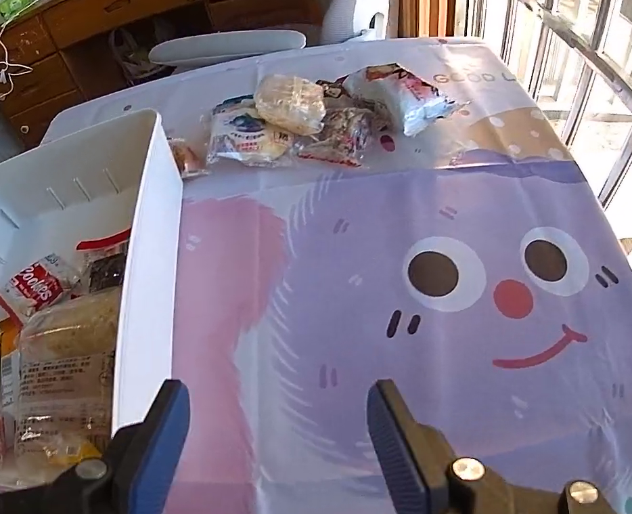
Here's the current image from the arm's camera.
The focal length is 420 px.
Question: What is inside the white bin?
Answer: Several packaged food items are in the white bin.

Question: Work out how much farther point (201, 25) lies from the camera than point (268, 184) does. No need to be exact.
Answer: roughly 93 cm

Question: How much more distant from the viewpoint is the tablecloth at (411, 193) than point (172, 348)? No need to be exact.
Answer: roughly 6 cm

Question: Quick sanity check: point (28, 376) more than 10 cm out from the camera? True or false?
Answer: true

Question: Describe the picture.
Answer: A gripper is held over a table with a cartoon-print cover, with a white bin of packaged food on the left and a pile of packets at the back.

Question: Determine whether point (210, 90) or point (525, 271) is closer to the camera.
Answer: point (525, 271)

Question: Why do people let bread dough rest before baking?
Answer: So it can rise.

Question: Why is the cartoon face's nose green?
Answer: The cartoon face's nose is red, not green.

